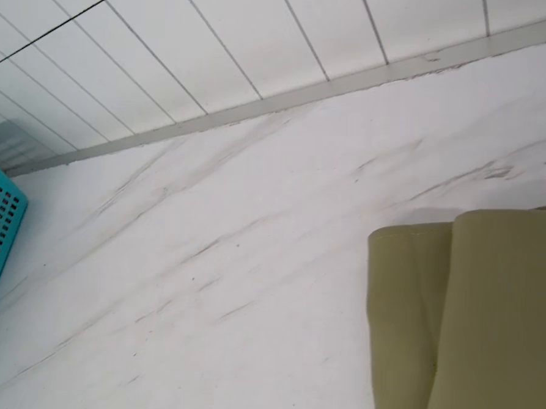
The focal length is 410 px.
(1) The spot at pixel 13,397 is how far from the camera? Measure in cm. A rough figure will do. Number only.
Solution: 42
(2) Which lies at the greater depth: the spot at pixel 353,8 or the spot at pixel 84,161?
Solution: spot at pixel 84,161
(3) How much distance separates the camera from the spot at pixel 316,46? Measure in cm. A rough figure will do. Number only.
Solution: 39
(4) How far is the spot at pixel 13,397 located from the spot at pixel 336,289? Measure in cm. A rough figure will do. Number only.
Solution: 38
(5) What depth does the camera see the spot at pixel 336,289 at? Measure in cm. A rough figure will do. Number only.
Solution: 29
(6) The spot at pixel 84,210 is how far from the camera? Measure in cm. A rough figure will do. Number only.
Solution: 52
(7) I'd like the distance from the camera to the spot at pixel 126,121. Measure in cm. A rough figure will do. Number only.
Solution: 55
